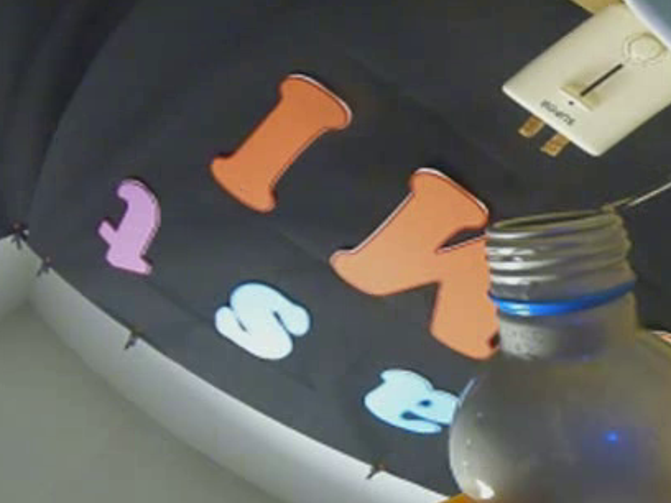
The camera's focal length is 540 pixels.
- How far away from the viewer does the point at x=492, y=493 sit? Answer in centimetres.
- 9.4 centimetres
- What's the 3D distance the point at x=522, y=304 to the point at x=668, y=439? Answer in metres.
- 0.041 metres
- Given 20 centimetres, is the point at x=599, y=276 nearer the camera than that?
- yes
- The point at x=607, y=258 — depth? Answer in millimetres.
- 88 millimetres
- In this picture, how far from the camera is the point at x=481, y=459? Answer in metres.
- 0.097 metres
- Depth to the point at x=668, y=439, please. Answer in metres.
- 0.078 metres
